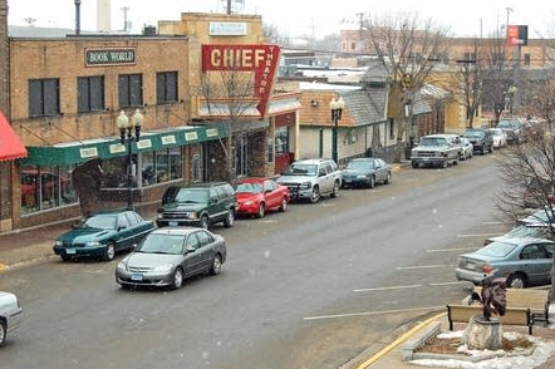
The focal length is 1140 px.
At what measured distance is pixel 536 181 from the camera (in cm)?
2774

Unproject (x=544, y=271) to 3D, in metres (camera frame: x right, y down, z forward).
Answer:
(6.84, 2.24, 28.98)

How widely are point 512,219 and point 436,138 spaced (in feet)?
115

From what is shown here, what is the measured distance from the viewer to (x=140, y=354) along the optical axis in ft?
71.3

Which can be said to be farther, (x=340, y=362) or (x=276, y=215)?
(x=276, y=215)

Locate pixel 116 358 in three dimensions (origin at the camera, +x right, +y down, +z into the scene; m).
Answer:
(-3.03, 3.27, 21.39)

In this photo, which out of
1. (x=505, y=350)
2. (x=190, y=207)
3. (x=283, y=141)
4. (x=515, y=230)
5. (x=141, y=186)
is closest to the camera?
(x=505, y=350)

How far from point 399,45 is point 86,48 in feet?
128

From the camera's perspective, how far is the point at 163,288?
28782 millimetres

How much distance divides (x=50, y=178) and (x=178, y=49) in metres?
10.7

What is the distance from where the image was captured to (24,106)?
3915cm

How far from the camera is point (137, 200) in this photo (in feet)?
151

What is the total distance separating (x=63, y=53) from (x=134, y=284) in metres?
15.4

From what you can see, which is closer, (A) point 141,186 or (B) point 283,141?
(A) point 141,186

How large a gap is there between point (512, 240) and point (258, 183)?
16536 millimetres

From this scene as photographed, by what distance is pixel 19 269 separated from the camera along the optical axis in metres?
32.2

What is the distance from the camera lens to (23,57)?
39.0 meters

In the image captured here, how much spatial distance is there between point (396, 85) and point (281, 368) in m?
50.4

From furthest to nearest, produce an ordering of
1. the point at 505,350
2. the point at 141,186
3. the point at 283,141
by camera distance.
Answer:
the point at 283,141 > the point at 141,186 > the point at 505,350

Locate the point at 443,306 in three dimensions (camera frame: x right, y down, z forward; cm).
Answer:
(397, 292, 2703)

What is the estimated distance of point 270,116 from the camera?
55269 millimetres

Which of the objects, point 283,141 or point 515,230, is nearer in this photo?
point 515,230

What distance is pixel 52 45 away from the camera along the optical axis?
4055cm
